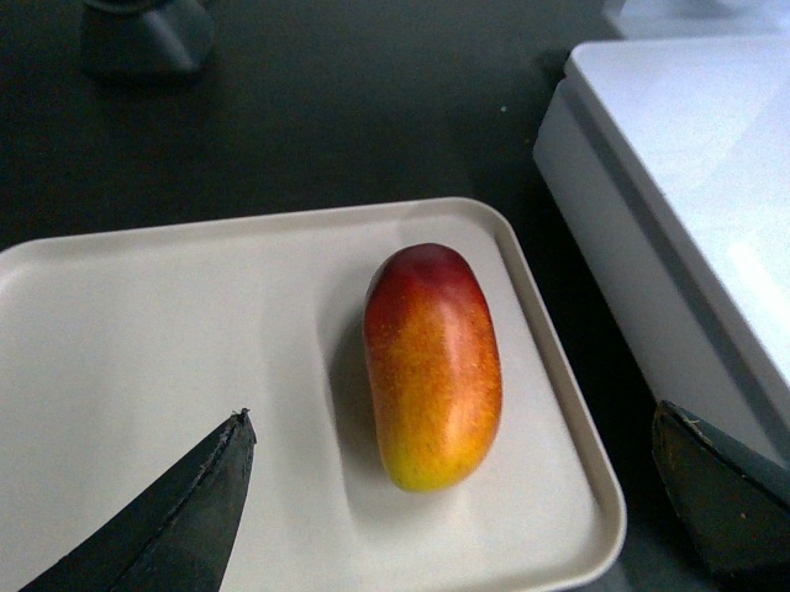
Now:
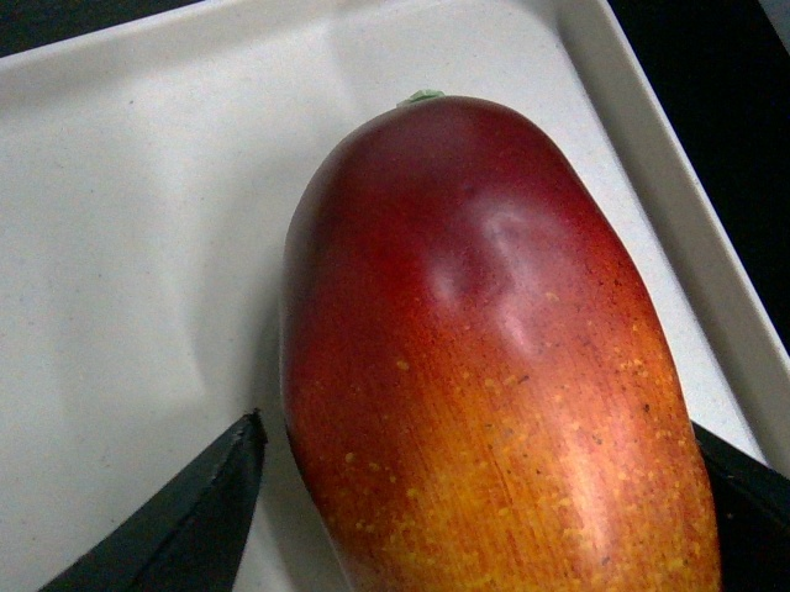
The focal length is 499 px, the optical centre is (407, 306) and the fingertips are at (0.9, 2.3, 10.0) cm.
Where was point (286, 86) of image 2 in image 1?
[376, 241]
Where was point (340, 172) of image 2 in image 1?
[393, 258]
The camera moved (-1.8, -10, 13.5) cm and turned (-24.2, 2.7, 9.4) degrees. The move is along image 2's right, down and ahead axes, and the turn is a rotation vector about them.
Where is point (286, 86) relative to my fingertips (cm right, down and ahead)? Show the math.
Same point in image 1: (376, 241)
Lens distortion: small
Without the rotation = (376, 241) rotated by (24.2, -2.7, -9.4) degrees = (314, 9)
Shift in y = 9 - 86 = -77 px
Pixels from centre = 9 - 306 = -297 px
Depth = (focal length * move down - pixels from centre * move ahead) / shift = (499 * (-10) - (-297) * 13.5) / (-77) = (-4990 - (-4009.5)) / (-77) = -980.5 / (-77) = 12.7 cm
Right of the camera = (x - centre x) * depth / focal length = (286 - 407) * 12.7 / 499 = -3.1 cm
Down from the camera = (y - centre y) * depth / focal length = (86 - 306) * 12.7 / 499 = -5.6 cm
From the fingertips = (right, down, depth) - fingertips = (-3.1, -5.6, 12.7) - (0.9, 2.3, 10.0) = (-4.0, -7.9, 2.7) cm
Between the fingers? no
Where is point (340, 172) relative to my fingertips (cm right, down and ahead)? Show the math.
Same point in image 1: (393, 258)
Lens distortion: small
Without the rotation = (393, 258) rotated by (24.2, -2.7, -9.4) degrees = (337, 28)
Shift in y = 28 - 172 = -144 px
Pixels from centre = 28 - 306 = -278 px
Depth = (focal length * move down - pixels from centre * move ahead) / shift = (499 * (-10) - (-278) * 13.5) / (-144) = (-4990 - (-3753)) / (-144) = -1237 / (-144) = 8.6 cm
Right of the camera = (x - centre x) * depth / focal length = (340 - 407) * 8.6 / 499 = -1.2 cm
Down from the camera = (y - centre y) * depth / focal length = (172 - 306) * 8.6 / 499 = -2.3 cm
From the fingertips = (right, down, depth) - fingertips = (-1.2, -2.3, 8.6) - (0.9, 2.3, 10.0) = (-2.1, -4.6, -1.4) cm
Between the fingers? no
